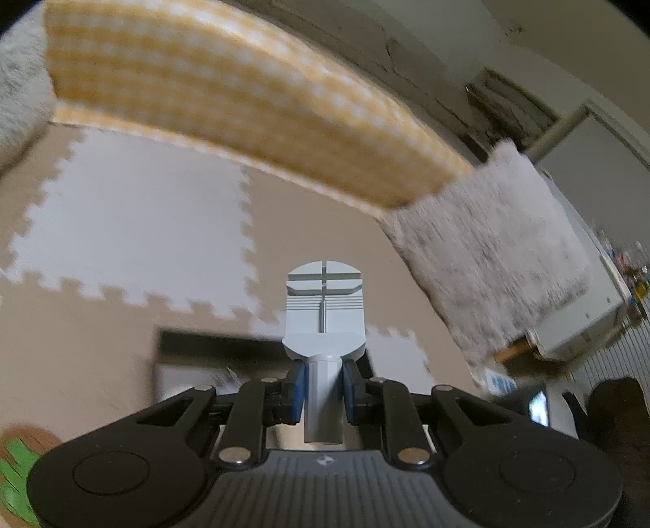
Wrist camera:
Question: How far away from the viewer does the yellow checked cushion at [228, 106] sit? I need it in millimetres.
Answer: 362 mm

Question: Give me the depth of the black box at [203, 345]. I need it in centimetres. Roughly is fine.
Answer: 22 cm

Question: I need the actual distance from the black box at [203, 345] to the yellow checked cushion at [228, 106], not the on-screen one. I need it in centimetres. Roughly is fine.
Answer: 35 cm

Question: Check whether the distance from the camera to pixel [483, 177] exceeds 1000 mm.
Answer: nope

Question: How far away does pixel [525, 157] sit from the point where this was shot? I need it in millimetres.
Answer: 504 mm

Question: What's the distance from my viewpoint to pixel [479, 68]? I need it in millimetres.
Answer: 1482 mm

